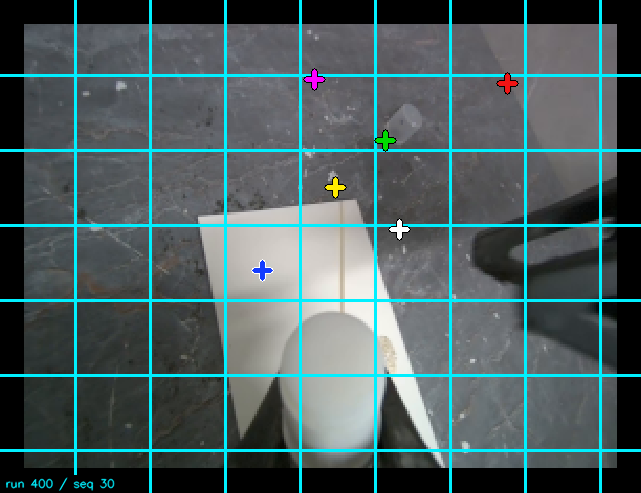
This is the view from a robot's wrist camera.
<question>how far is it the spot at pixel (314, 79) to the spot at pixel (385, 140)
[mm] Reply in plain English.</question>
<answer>A straight line from the spot at pixel (314, 79) to the spot at pixel (385, 140) would be 81 mm long.</answer>
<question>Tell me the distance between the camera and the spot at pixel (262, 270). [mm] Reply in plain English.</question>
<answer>In this image, the depth of the spot at pixel (262, 270) is roughly 144 mm.</answer>
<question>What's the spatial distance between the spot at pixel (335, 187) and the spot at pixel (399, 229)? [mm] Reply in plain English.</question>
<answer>The estimated distance from the spot at pixel (399, 229) to the spot at pixel (335, 187) is 65 mm.</answer>
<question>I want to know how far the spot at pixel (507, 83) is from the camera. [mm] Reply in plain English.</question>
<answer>The image puts the spot at pixel (507, 83) at a depth of 462 mm.</answer>
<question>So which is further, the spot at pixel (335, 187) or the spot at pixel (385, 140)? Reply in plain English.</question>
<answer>Of the pair the spot at pixel (335, 187) and the spot at pixel (385, 140), the one farther out is the spot at pixel (385, 140).</answer>
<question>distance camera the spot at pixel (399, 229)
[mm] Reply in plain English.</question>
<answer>The spot at pixel (399, 229) is at a depth of 205 mm.</answer>
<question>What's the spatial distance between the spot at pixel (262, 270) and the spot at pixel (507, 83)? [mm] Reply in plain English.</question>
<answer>Measured point to point, the spot at pixel (262, 270) and the spot at pixel (507, 83) are 605 mm apart.</answer>
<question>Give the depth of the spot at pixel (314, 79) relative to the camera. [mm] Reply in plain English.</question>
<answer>The spot at pixel (314, 79) appears at a camera distance of 211 mm.</answer>
